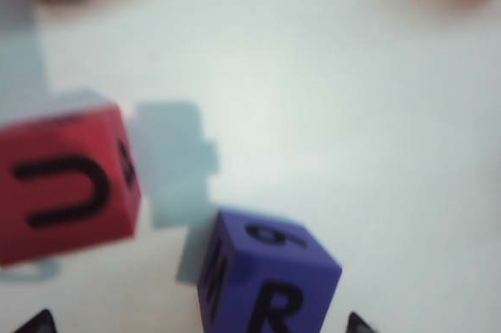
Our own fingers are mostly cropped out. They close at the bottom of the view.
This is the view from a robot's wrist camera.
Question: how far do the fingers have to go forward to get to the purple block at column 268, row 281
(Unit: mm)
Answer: The axial distance from the jaws to the purple block at column 268, row 281 is 56 mm.

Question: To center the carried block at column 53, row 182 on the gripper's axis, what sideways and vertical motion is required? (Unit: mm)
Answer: To center the carried block at column 53, row 182 on the tool axis, the gripper moves 58 mm left and 7 mm up.

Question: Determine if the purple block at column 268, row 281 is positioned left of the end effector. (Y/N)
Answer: N

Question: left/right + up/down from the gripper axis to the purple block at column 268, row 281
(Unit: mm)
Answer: Aligning the claw with the purple block at column 268, row 281 in the gripper frame takes 22 mm right and 41 mm down.

